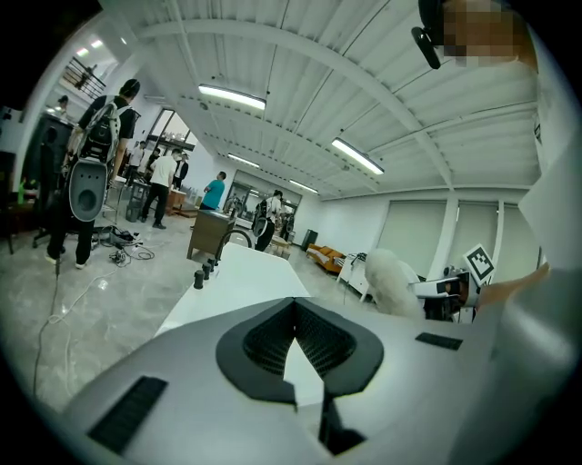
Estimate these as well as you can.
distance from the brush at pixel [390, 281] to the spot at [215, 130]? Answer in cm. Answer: 492.2 centimeters.
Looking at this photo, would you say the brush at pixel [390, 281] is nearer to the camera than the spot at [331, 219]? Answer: Yes.
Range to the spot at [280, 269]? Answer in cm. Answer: 131.5 centimeters.
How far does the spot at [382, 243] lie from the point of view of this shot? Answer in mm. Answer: 3132 millimeters.
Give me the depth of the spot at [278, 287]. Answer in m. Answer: 0.938 meters.
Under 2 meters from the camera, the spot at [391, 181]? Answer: No.
